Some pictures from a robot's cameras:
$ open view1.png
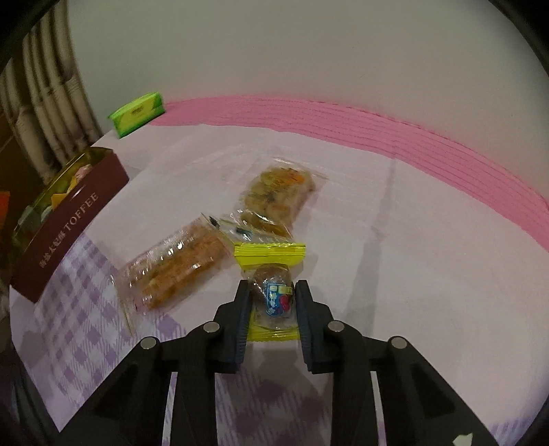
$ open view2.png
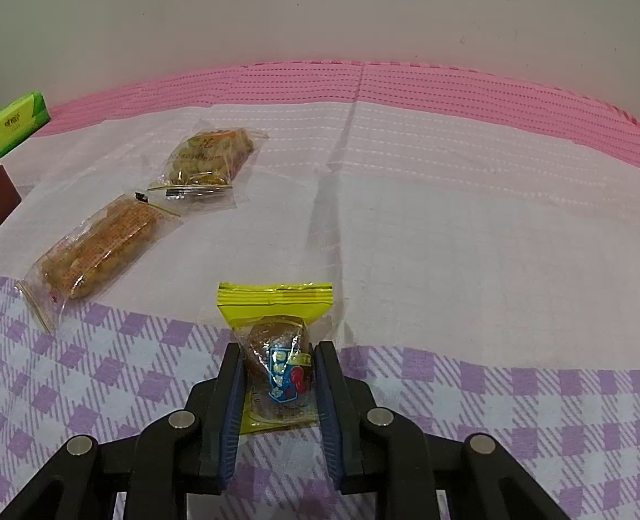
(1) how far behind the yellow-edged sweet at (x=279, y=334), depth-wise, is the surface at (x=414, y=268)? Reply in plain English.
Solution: Subtracting the depth of the yellow-edged sweet at (x=279, y=334) from that of the surface at (x=414, y=268) gives 4.7 cm.
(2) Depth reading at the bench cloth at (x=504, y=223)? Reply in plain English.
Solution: The range from the camera to the bench cloth at (x=504, y=223) is 18.2 cm.
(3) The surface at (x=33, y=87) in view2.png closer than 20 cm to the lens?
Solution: No
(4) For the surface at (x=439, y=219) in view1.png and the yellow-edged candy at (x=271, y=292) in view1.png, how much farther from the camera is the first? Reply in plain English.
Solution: The depth of the surface at (x=439, y=219) in view1.png minus the depth of the yellow-edged candy at (x=271, y=292) in view1.png comes out to 5.0 cm.
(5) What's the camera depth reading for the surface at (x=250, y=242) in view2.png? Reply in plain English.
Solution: The range from the camera to the surface at (x=250, y=242) in view2.png is 17.5 cm.
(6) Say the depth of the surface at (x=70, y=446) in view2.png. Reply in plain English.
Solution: The estimated depth of the surface at (x=70, y=446) in view2.png from the camera is 5.5 cm.
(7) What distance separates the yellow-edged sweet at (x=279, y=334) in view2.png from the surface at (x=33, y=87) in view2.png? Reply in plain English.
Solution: Measured point to point, the yellow-edged sweet at (x=279, y=334) in view2.png and the surface at (x=33, y=87) in view2.png are 72.2 cm apart.
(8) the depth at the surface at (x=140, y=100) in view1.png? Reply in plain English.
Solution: In camera coordinates, the surface at (x=140, y=100) in view1.png has a depth of 34.8 cm.
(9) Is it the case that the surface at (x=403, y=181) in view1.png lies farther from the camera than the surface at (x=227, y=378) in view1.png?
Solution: Yes
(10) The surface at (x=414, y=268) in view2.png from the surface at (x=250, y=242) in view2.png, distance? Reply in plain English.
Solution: The straight-line distance between the surface at (x=414, y=268) in view2.png and the surface at (x=250, y=242) in view2.png is 8.4 cm.
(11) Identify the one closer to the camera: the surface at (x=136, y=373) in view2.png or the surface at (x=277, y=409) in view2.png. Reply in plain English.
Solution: Looking at the surface at (x=136, y=373) in view2.png and the surface at (x=277, y=409) in view2.png, what sits nearer the lens is the surface at (x=277, y=409) in view2.png.
